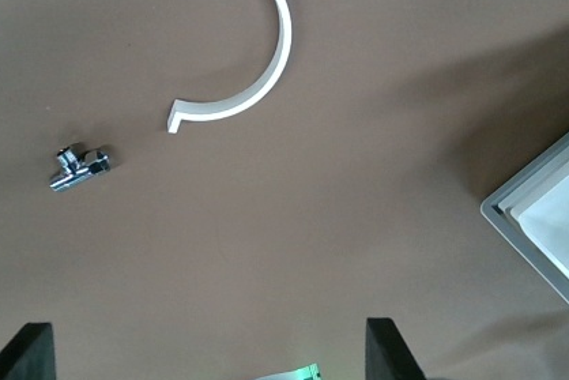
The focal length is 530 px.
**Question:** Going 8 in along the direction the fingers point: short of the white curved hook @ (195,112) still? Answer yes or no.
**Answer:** Yes.

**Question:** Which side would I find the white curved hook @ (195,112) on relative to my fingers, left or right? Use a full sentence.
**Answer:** Relative to the end effector, the white curved hook @ (195,112) falls on the left.

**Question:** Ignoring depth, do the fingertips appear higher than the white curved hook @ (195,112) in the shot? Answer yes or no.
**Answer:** No.

